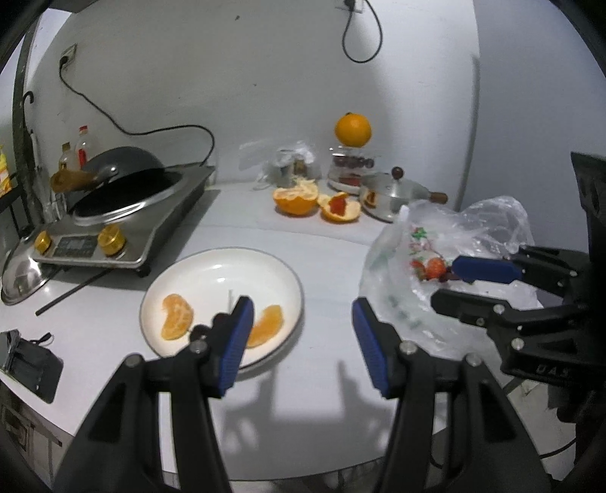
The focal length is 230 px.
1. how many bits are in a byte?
eight bits
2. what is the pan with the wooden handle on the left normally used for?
it's used for cooking food, like frying or stir-frying.
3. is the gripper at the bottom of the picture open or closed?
it's open
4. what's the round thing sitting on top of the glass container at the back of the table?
a whole orange
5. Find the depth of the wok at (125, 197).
Maybe 12.9 in.
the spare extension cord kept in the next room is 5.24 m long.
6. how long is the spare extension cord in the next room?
5.24 m
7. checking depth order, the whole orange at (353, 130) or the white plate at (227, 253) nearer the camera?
The white plate, it seems.
